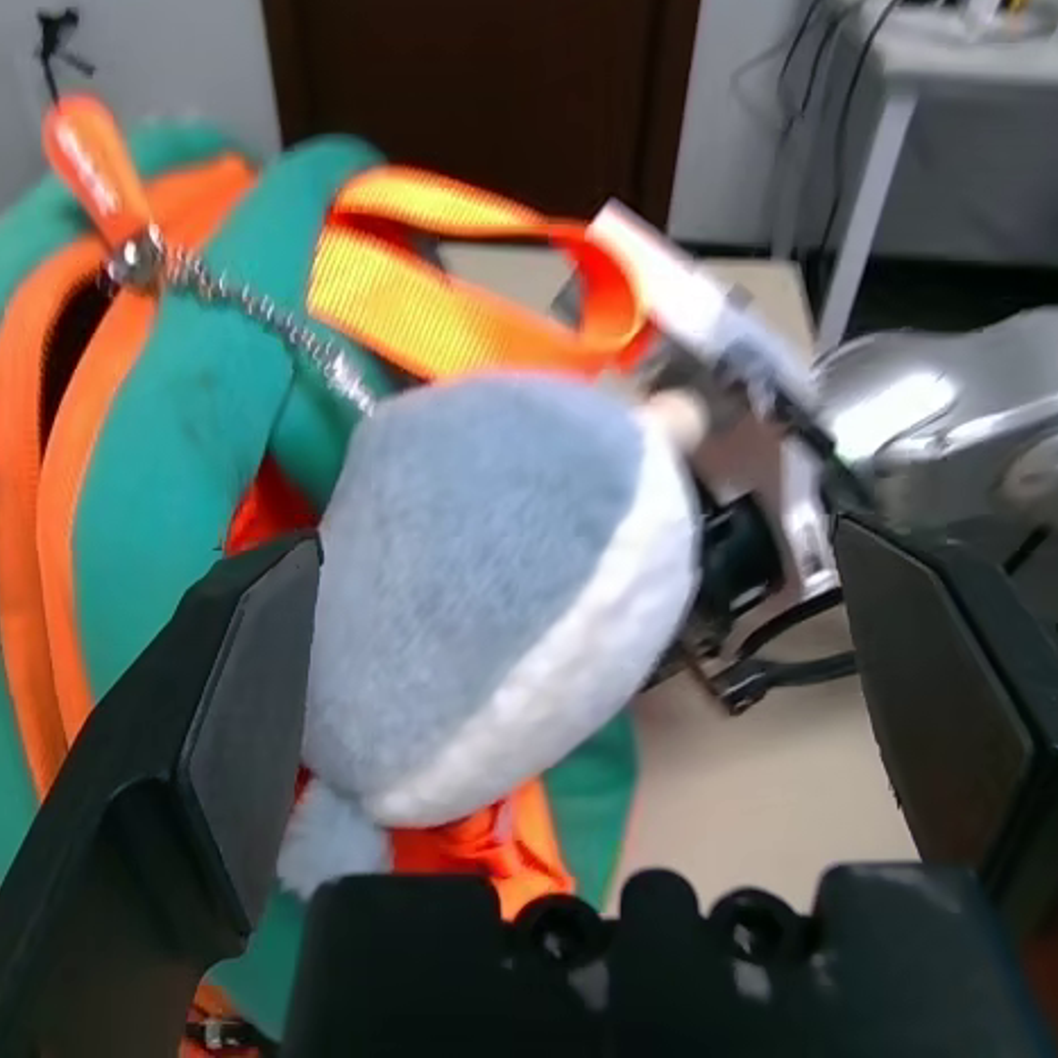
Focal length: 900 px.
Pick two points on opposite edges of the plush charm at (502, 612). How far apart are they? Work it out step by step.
True size ~ 7.3 cm
Edge pixels: (479, 811), (530, 374)
Size in pixels = sqrt((530 - 479)**2 + (811 - 374)**2) = 440 px
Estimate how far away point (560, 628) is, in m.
0.14
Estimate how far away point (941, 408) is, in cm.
25.5
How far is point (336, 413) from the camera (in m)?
0.16
